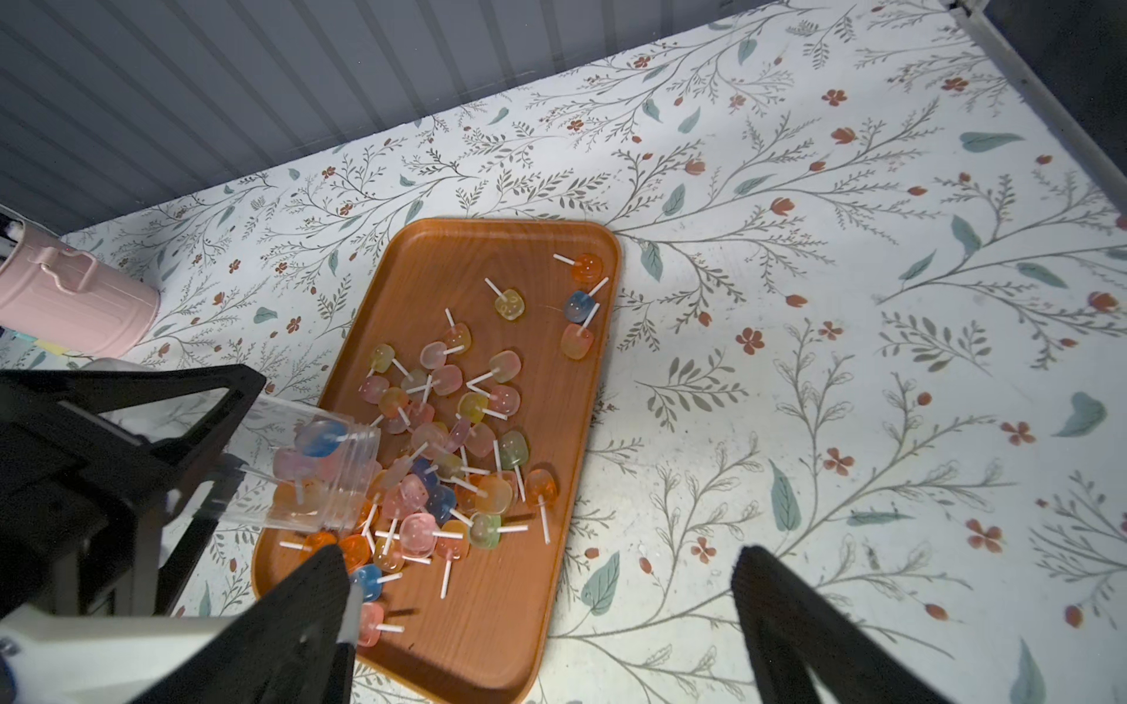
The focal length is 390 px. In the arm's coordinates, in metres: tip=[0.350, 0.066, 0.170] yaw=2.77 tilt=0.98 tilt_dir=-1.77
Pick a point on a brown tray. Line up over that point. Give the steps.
Brown tray: at (488, 610)
Spot straight below the gripper: (617, 573)
Offset right in the picture: about -0.078 m
Offset up in the picture: about -0.018 m
Picture right, in the arm's axes = (cos(yaw), sin(yaw)) = (cos(2.77), sin(2.77)) = (-0.932, 0.363)
Picture up, in the arm's axes = (-sin(yaw), cos(yaw)) = (-0.363, -0.932)
Move = offset right * picture right + offset up * picture up = -0.078 * (-0.932, 0.363) + (-0.018) * (-0.363, -0.932) = (0.079, -0.012) m
Target = tip + move = (0.350, 0.066) + (0.079, -0.012) = (0.429, 0.054) m
Length of the move = sqrt(0.079^2 + (-0.012)^2) = 0.080 m
Lined up before the move (within 0.02 m)? 0.080 >= 0.02, so no
